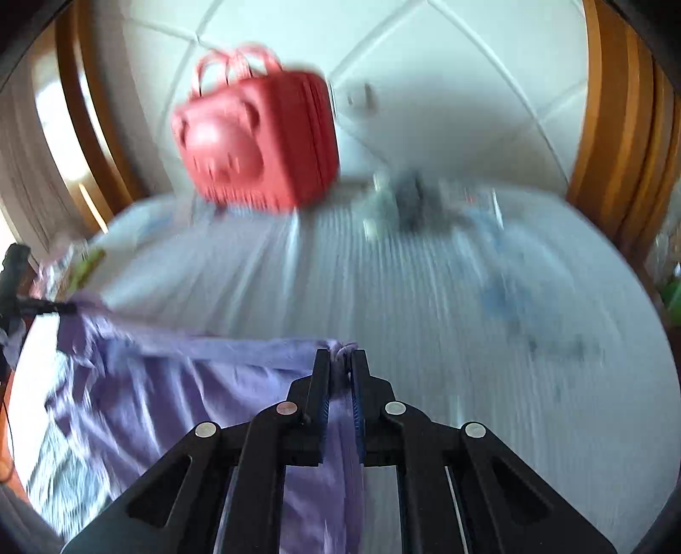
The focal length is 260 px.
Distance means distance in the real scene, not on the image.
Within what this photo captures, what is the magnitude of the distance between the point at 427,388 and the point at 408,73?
66.9 centimetres

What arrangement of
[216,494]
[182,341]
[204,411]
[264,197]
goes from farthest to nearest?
[264,197] → [182,341] → [204,411] → [216,494]

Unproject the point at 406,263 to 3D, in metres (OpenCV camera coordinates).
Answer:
(0.087, -0.033, 0.326)

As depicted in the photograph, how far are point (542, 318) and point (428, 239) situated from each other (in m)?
0.190

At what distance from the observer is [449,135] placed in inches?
22.15

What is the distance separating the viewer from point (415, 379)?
0.746ft

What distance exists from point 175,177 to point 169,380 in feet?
2.851

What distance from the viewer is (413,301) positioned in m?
0.285

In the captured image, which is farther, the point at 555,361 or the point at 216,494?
the point at 555,361

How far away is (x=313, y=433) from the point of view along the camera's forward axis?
0.220 ft

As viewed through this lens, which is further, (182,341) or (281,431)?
(182,341)

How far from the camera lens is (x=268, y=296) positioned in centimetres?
31.5

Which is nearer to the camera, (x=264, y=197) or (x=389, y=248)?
(x=389, y=248)

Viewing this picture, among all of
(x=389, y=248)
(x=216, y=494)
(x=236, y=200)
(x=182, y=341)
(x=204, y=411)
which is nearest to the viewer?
(x=216, y=494)

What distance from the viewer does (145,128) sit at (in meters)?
0.610

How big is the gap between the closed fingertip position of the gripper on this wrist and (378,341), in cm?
13.7

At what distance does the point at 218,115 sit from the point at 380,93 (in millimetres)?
428

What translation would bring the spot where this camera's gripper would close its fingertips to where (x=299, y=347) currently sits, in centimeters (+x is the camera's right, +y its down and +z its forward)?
(-3.1, 0.8, 6.8)

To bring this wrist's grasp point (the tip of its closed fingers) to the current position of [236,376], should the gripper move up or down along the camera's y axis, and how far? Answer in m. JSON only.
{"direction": "down", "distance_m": 0.037}

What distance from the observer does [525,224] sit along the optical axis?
0.352 metres

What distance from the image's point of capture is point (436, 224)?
347 mm

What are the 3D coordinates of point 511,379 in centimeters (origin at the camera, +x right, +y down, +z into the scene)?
(17.1, 8.9, 20.8)

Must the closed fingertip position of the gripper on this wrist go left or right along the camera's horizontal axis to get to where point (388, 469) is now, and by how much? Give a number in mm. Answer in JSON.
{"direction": "right", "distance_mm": 40}

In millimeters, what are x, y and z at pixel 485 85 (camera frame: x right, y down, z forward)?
(372, -513, 431)

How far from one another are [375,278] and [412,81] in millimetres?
540

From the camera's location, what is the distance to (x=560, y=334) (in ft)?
0.734

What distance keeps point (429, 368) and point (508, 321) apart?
113 millimetres
